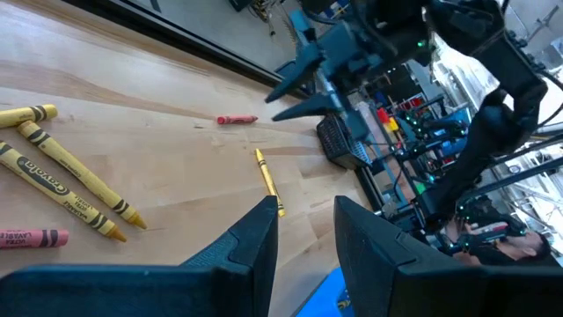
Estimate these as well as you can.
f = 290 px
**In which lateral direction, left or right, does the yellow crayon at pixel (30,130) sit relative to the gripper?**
left

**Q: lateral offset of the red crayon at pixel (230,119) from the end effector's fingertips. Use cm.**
left 7.7

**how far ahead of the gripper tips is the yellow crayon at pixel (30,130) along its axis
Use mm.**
63

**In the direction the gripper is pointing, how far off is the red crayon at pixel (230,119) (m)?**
0.255

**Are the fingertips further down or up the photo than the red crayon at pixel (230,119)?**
down

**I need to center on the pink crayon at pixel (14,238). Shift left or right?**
left

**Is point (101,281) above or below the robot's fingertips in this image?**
below

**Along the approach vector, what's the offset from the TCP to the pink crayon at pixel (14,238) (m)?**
0.018

